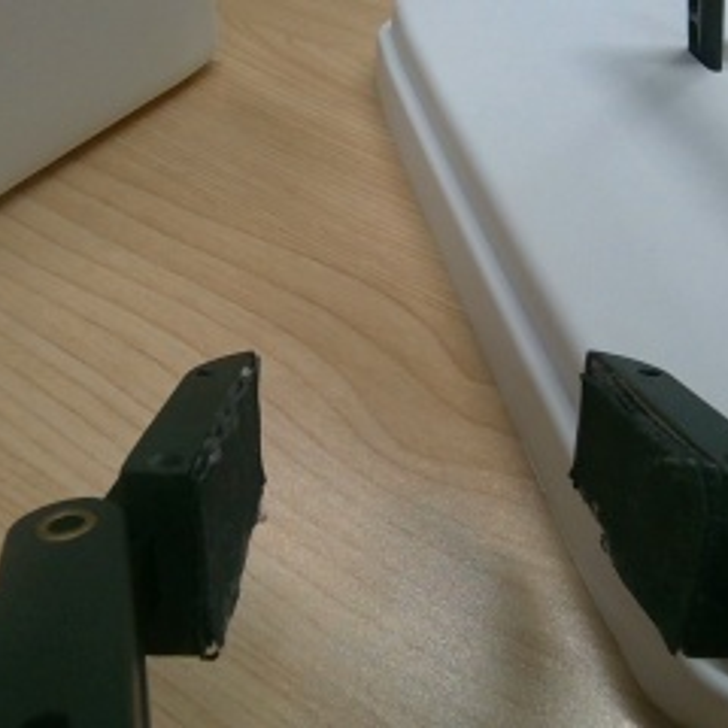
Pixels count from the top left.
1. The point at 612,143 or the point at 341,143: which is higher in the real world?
the point at 612,143
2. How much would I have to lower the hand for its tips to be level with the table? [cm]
3.2 cm
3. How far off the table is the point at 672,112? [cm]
2.7 cm
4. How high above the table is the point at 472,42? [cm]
2.6 cm
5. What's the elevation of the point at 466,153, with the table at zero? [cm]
2.5 cm
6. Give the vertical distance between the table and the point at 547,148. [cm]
2.7 cm
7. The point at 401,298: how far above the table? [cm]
0.0 cm
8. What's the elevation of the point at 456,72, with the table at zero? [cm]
2.6 cm
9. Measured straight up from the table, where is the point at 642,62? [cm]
2.7 cm
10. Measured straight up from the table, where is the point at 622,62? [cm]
2.7 cm
